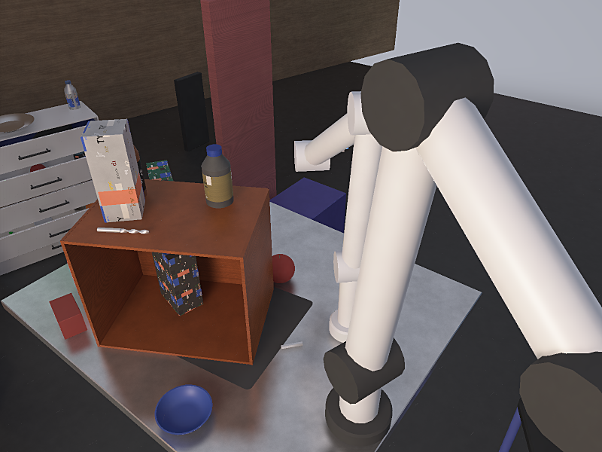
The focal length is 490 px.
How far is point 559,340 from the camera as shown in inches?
17.89

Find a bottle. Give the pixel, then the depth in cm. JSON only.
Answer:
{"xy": [217, 178], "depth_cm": 98.8}

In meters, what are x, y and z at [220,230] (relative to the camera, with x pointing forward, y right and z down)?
(0.966, -0.157, 0.008)

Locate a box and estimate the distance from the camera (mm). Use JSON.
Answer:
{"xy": [114, 169], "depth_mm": 924}

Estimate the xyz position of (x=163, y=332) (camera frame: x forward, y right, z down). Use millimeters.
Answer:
(1137, -317, 246)

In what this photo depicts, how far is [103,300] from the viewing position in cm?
110.7

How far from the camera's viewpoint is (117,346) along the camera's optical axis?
1105mm

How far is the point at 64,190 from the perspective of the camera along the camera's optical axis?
2637 millimetres

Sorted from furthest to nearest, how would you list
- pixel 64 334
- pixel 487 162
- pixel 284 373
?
pixel 64 334 > pixel 284 373 > pixel 487 162

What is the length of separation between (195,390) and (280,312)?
0.288 m

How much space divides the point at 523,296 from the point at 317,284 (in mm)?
830

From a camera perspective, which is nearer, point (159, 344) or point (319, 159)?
point (319, 159)

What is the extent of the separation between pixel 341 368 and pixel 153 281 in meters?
0.642

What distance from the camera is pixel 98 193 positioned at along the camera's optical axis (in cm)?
94.7

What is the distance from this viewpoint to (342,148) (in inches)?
35.33

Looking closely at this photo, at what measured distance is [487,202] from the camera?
484 mm

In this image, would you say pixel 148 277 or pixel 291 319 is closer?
pixel 291 319

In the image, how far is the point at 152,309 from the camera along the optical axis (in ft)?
3.925

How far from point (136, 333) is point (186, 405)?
241mm

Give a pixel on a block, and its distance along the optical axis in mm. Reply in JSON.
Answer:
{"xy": [68, 316], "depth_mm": 1112}

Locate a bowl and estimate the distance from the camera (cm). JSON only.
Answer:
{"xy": [183, 409], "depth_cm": 97.6}
